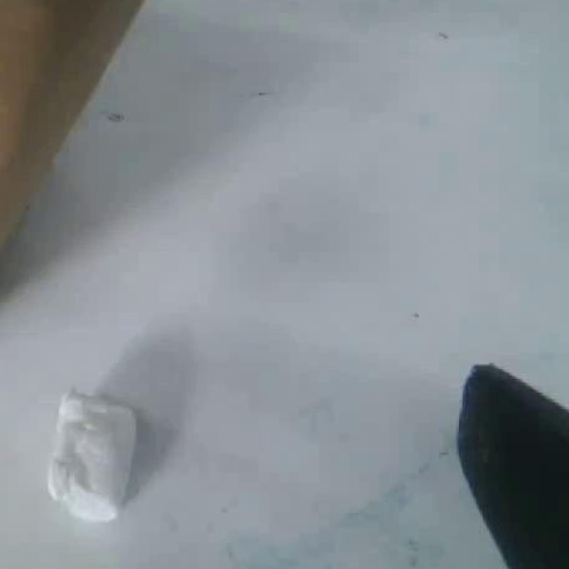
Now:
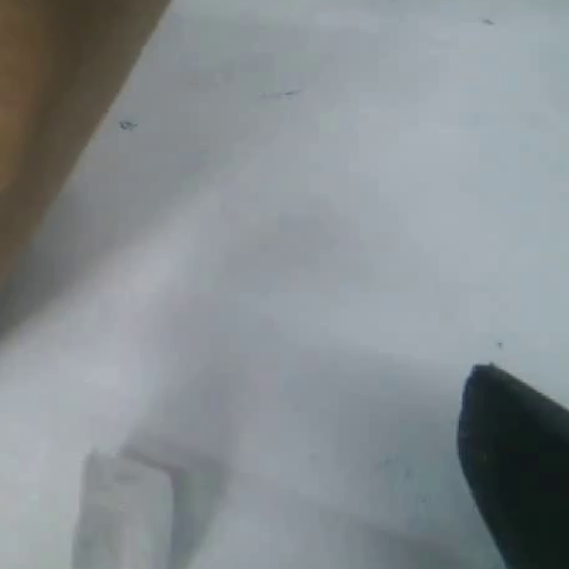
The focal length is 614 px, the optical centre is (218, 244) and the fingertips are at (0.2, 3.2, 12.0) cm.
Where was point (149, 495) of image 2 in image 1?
[114, 423]
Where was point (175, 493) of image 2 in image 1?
[138, 428]
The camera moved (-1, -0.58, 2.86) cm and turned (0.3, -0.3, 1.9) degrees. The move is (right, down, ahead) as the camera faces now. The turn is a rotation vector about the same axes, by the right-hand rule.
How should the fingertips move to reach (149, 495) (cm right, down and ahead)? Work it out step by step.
Match in image 1: (114, 423)
Lens distortion: small
Without the rotation = (114, 423) rotated by (-0.3, 0.3, -1.9) degrees = (123, 430)
Shift in y = 430 - 495 = -65 px
Pixels from centre = 430 - 244 = 186 px
Depth = (focal length * move down - pixels from centre * move ahead) / shift = (614 * (-0.58) - 186 * 2.86) / (-65) = (-356.12 - 531.96) / (-65) = -888.08 / (-65) = 13.7 cm
Right of the camera = (x - centre x) * depth / focal length = (149 - 218) * 13.7 / 614 = -1.5 cm
Down from the camera = (y - centre y) * depth / focal length = (495 - 244) * 13.7 / 614 = 5.6 cm
From the fingertips = (right, down, depth) - fingertips = (-1.5, 5.6, 13.7) - (0.2, 3.2, 12.0) = (-1.7, 2.4, 1.7) cm
Would the fingertips close on that exact spot? no
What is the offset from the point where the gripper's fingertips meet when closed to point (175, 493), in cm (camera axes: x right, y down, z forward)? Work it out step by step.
Match in image 1: (138, 428)
Lens distortion: small
Without the rotation = (138, 428) rotated by (-0.3, 0.3, -1.9) degrees = (147, 434)
Shift in y = 434 - 493 = -59 px
Pixels from centre = 434 - 244 = 190 px
Depth = (focal length * move down - pixels from centre * move ahead) / shift = (614 * (-0.58) - 190 * 2.86) / (-59) = (-356.12 - 543.4) / (-59) = -899.52 / (-59) = 15.2 cm
Right of the camera = (x - centre x) * depth / focal length = (175 - 218) * 15.2 / 614 = -1.1 cm
Down from the camera = (y - centre y) * depth / focal length = (493 - 244) * 15.2 / 614 = 6.2 cm
From the fingertips = (right, down, depth) - fingertips = (-1.1, 6.2, 15.2) - (0.2, 3.2, 12.0) = (-1.3, 3.0, 3.2) cm
Would the fingertips close on that exact spot? no
